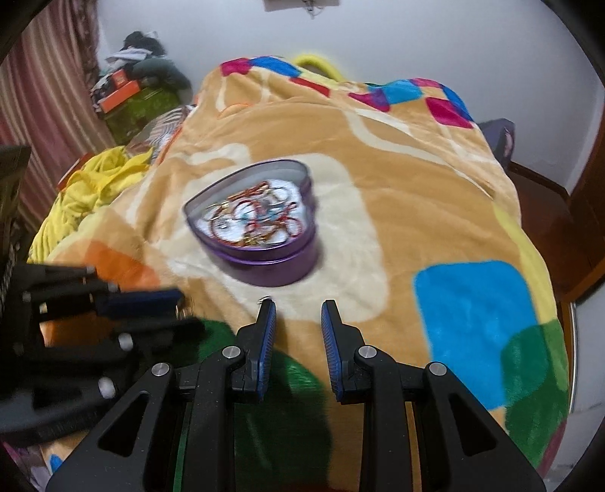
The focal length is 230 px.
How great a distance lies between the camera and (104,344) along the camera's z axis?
2.94 inches

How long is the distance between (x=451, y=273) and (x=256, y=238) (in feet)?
0.427

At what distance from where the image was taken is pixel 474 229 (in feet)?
0.458

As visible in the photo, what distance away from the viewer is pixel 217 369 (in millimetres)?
68

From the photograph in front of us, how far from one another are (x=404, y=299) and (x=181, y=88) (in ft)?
6.349

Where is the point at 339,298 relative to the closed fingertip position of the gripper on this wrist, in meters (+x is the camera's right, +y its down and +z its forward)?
(0.025, -0.009, 0.003)

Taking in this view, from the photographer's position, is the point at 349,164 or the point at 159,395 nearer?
the point at 159,395

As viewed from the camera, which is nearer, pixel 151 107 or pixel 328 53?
pixel 328 53

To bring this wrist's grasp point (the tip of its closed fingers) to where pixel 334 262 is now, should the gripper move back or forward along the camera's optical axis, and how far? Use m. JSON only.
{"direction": "forward", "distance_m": 0.020}

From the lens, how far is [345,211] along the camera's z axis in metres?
0.175

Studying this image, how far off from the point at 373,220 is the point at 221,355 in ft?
0.447

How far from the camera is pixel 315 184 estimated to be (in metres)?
0.198

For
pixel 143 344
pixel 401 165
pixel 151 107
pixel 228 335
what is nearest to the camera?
pixel 143 344

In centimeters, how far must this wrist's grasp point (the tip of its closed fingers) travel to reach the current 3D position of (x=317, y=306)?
1.3

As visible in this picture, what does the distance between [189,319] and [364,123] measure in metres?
0.265

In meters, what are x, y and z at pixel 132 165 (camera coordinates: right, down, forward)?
(-0.406, -0.211, 0.451)

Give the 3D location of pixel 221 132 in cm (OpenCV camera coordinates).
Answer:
(-9.8, -15.7, 27.0)

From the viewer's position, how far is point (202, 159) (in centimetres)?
24.9

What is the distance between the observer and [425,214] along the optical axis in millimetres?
158

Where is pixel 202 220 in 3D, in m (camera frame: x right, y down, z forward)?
(-0.067, -0.022, 0.161)

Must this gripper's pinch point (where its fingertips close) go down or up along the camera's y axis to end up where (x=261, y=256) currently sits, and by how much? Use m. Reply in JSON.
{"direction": "up", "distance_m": 0.033}

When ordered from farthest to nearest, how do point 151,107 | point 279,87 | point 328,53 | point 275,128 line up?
1. point 151,107
2. point 328,53
3. point 279,87
4. point 275,128

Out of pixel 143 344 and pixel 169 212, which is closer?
pixel 143 344

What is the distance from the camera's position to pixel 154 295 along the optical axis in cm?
12.2

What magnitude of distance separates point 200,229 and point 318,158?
0.130 meters

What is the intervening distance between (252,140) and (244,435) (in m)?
0.264

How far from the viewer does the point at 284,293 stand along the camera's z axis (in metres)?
0.140
